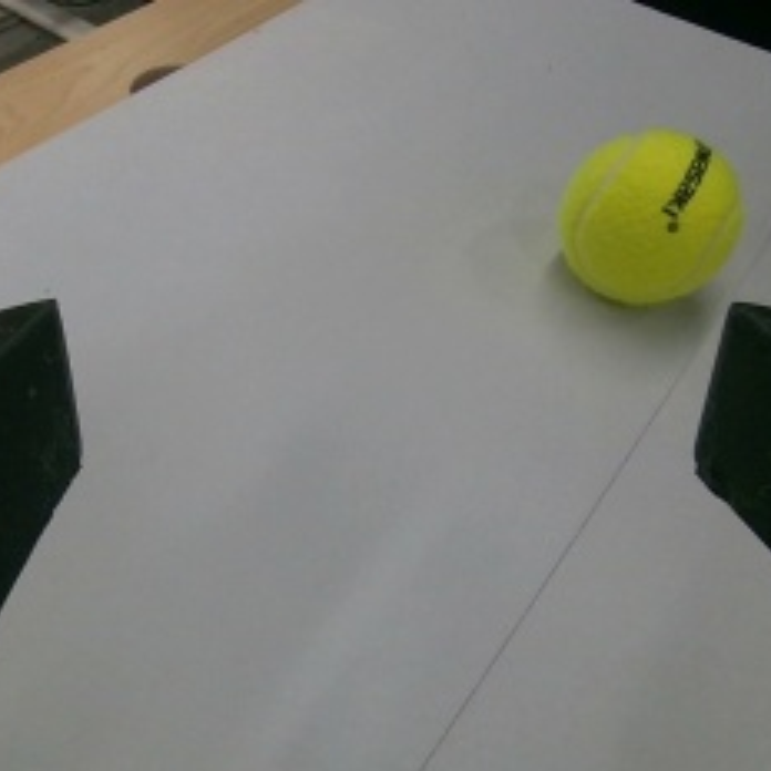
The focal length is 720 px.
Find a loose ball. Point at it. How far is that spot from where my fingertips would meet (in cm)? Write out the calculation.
Where the fingertips would meet: at (373, 367), depth ≈ 10.8 cm
Loose ball: at (649, 217), depth ≈ 25.7 cm
Ahead = object depth - fingertip depth = 25.7 - 10.8 = 14.9 cm
Right of the fingertips ≈ 10.5 cm
Down from the fingertips ≈ -6.0 cm
Total distance = √(ahead² + right² + down²) = √(14.9² + 10.5² + (-6.0)²) = 19.2 cm
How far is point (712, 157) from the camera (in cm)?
26.1
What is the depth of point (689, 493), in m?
0.250
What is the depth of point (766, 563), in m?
0.236
